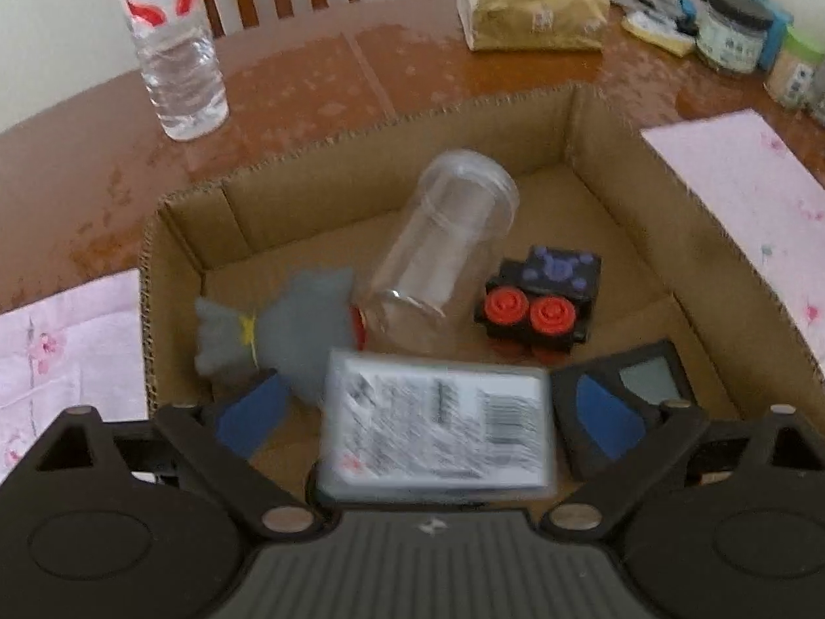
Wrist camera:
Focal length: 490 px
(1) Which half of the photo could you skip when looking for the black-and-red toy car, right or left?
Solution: Left
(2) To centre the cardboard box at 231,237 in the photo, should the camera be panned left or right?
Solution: Left
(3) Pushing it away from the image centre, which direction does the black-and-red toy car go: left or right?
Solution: Right
